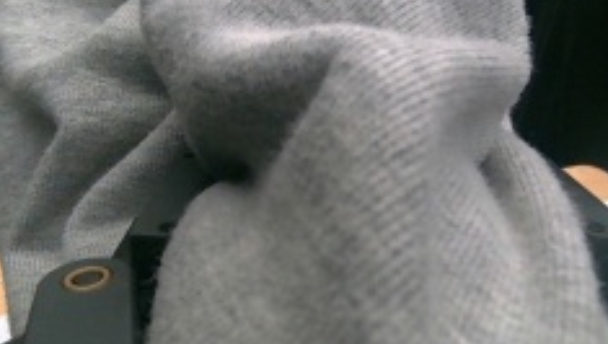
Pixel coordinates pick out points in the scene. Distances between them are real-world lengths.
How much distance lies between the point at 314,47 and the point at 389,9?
0.015m

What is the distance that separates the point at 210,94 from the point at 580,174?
0.751 meters

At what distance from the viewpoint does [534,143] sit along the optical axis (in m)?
1.591

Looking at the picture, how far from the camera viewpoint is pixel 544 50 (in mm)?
1497

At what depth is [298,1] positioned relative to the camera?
8.0 centimetres

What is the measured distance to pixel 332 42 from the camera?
0.070 metres

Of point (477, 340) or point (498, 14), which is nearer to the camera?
point (477, 340)

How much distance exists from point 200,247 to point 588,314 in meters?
0.047

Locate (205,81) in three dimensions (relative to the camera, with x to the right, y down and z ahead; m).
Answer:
(-0.014, -0.013, 0.078)

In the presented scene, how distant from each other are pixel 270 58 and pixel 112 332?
39 millimetres

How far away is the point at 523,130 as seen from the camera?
63.48 inches

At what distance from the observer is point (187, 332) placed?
6.5cm

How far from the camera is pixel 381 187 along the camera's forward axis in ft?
0.202

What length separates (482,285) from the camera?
0.063 metres

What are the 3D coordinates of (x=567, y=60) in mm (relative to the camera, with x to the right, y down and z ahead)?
(682, -288, 1456)

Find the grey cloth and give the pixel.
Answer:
(332, 164)
